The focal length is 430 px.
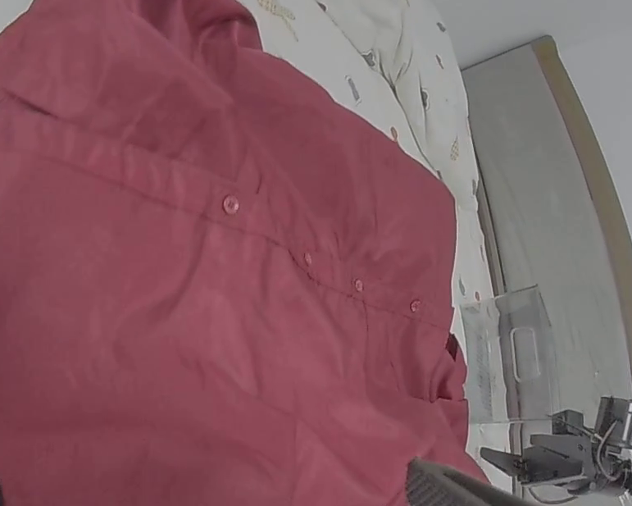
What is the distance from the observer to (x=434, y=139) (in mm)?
819

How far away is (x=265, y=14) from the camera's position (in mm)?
427

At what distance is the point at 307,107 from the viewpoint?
344 millimetres

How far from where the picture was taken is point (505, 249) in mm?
1267

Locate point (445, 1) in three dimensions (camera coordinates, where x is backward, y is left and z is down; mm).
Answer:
(-1227, -435, -766)

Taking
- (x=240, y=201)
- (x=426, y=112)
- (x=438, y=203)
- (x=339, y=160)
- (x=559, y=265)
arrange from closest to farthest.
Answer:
(x=240, y=201), (x=339, y=160), (x=438, y=203), (x=426, y=112), (x=559, y=265)

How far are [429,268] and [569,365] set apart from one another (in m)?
0.865

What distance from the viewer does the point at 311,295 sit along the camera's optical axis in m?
0.321

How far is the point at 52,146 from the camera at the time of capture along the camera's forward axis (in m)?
0.168

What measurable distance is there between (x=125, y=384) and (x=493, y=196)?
53.02 inches

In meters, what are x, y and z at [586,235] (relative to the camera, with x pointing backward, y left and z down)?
(-1.151, -0.770, -0.049)

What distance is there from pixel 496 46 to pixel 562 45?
0.274 metres

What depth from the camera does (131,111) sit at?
0.205 meters

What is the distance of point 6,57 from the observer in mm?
155

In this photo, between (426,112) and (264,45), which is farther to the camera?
(426,112)

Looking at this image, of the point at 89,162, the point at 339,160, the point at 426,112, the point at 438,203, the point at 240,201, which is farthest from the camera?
the point at 426,112

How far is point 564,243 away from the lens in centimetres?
117.9

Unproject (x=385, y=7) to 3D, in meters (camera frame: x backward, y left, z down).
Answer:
(-0.651, -0.129, -0.394)

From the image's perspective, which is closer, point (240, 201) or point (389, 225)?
point (240, 201)

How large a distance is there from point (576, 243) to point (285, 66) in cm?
113.5

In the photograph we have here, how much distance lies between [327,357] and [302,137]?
0.176 metres

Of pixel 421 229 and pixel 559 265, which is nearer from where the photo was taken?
pixel 421 229

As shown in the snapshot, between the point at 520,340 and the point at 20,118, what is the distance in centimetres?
74.5
